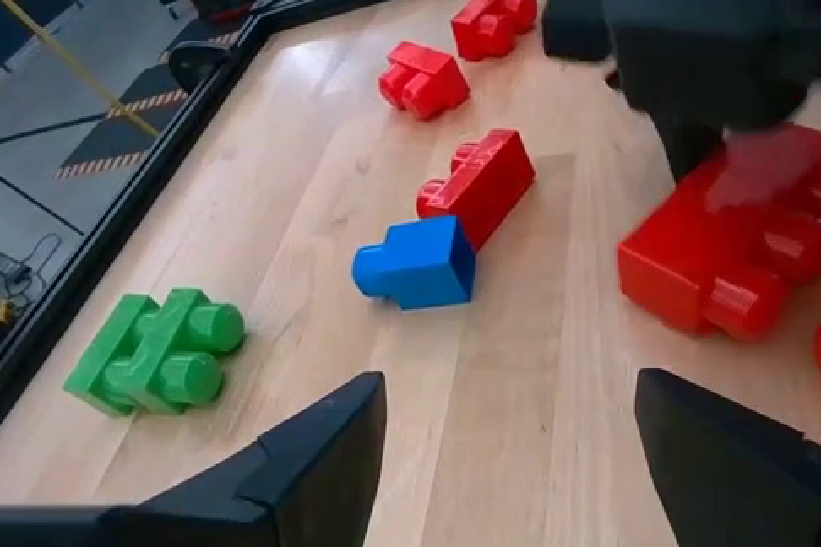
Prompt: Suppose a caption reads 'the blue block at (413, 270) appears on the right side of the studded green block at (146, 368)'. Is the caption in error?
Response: no

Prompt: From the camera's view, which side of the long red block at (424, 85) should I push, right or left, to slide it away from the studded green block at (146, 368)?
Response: left

